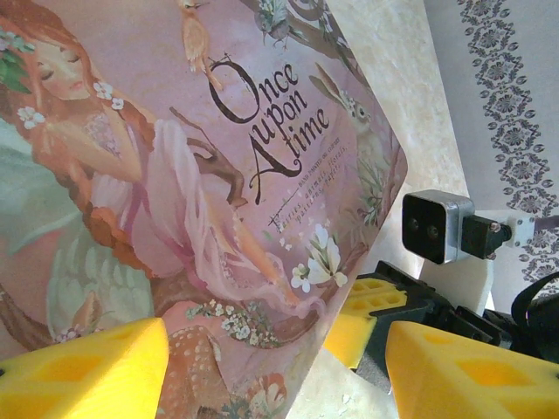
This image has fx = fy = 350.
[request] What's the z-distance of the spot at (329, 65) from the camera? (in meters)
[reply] 0.193 m
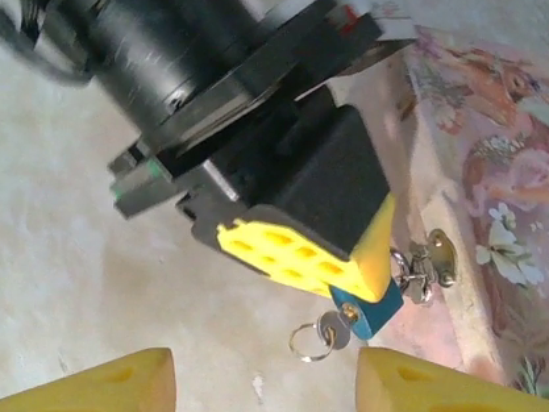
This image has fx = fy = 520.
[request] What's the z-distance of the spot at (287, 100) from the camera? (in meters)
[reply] 0.159 m
